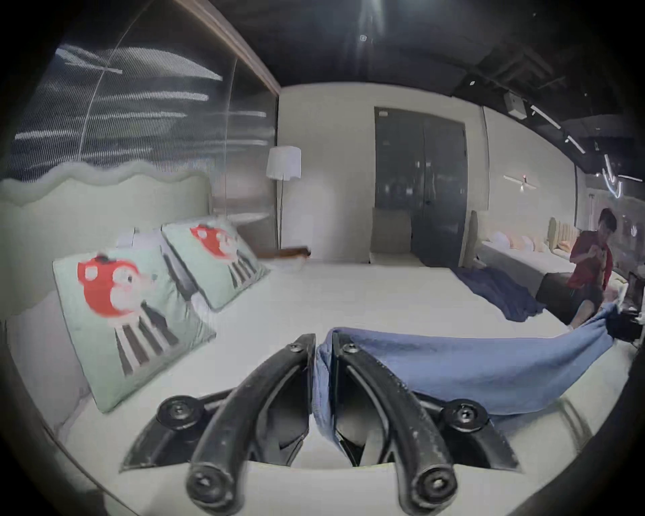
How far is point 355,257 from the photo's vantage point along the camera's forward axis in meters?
2.69

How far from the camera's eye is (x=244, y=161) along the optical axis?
1.68 meters

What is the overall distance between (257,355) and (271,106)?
2.91 meters

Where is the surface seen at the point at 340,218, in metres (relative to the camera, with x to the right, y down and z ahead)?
(0.246, -0.550, 2.550)

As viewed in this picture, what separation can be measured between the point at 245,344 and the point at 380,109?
2996 mm

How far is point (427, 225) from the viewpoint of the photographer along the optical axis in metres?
2.45

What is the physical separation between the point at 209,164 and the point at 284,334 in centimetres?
136.4

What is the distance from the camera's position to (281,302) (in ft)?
2.28

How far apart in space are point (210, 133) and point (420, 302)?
1.74 m

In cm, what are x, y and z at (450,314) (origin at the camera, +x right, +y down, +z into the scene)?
(46.3, 20.3, 57.8)

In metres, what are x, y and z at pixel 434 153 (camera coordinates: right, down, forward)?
(1.571, -1.491, 2.139)

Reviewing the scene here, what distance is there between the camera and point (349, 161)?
2.34m

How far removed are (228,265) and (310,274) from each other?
0.41 metres

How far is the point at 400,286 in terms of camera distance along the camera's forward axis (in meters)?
0.83

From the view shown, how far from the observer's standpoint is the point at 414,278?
2.980ft

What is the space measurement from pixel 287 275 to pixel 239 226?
1.05m

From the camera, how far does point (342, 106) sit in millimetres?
2123

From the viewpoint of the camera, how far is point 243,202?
1751 mm

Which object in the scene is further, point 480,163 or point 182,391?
point 480,163

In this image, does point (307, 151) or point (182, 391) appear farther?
point (307, 151)

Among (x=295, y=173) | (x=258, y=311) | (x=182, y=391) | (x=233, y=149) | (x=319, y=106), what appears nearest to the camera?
(x=182, y=391)

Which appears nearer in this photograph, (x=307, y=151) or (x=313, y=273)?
(x=313, y=273)

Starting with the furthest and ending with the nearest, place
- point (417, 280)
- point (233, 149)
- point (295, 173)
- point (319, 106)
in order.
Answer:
1. point (319, 106)
2. point (295, 173)
3. point (233, 149)
4. point (417, 280)
